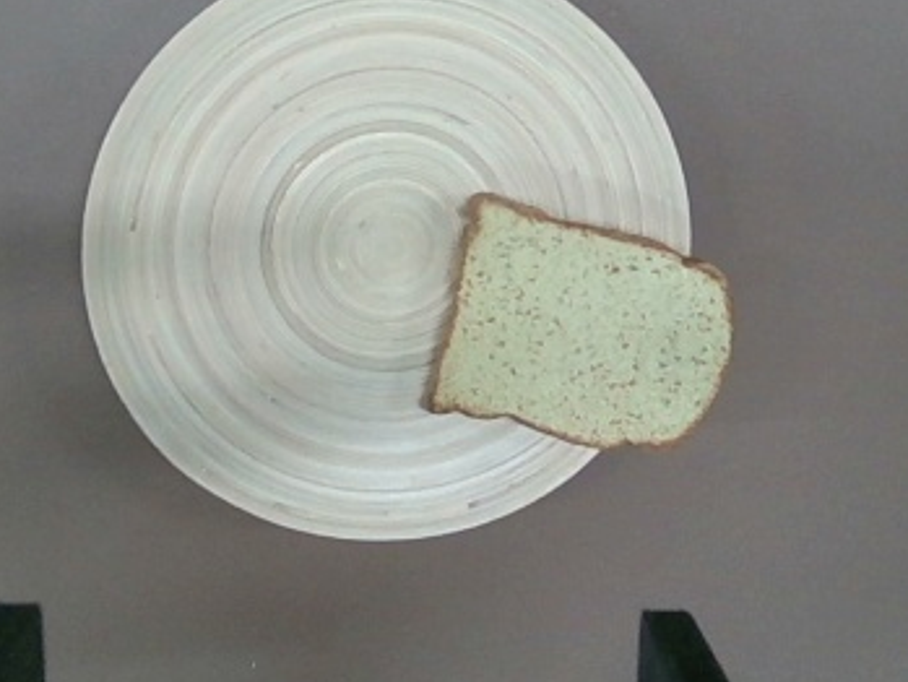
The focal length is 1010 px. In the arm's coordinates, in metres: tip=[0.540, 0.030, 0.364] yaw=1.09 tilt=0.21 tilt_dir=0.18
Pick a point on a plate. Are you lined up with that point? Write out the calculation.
Plate: pixel (300, 147)
Going straight down, the gripper lands at: (293, 196)
Gap right in the picture ~ 0.005 m
Gap up in the picture ~ 0.025 m
Picture right, in the arm's axes = (cos(yaw), sin(yaw)) = (cos(1.09), sin(1.09)) = (0.462, 0.887)
Picture up, in the arm's axes = (-sin(yaw), cos(yaw)) = (-0.887, 0.462)
Move = gap right * picture right + gap up * picture up = 0.005 * (0.462, 0.887) + 0.025 * (-0.887, 0.462) = (-0.020, 0.016) m
New position = tip + move = (0.540, 0.030) + (-0.020, 0.016) = (0.520, 0.046) m
Length of the move = sqrt((-0.020)**2 + 0.016**2) = 0.026 m
Lined up (within 0.02 m)? 0.026 >= 0.02, so no
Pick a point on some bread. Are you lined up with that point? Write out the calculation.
Bread: pixel (589, 334)
Going straight down, the gripper lands at: (293, 196)
Gap right in the picture ~ 0.144 m
Gap up in the picture ~ -0.070 m
Picture right, in the arm's axes = (cos(yaw), sin(yaw)) = (cos(1.09), sin(1.09)) = (0.462, 0.887)
Picture up, in the arm's axes = (-sin(yaw), cos(yaw)) = (-0.887, 0.462)
Move = gap right * picture right + gap up * picture up = 0.144 * (0.462, 0.887) + (-0.070) * (-0.887, 0.462) = (0.129, 0.095) m
New position = tip + move = (0.540, 0.030) + (0.129, 0.095) = (0.669, 0.125) m
Length of the move = sqrt(0.129**2 + 0.095**2) = 0.160 m
Lined up (within 0.02 m)? 0.160 >= 0.02, so no
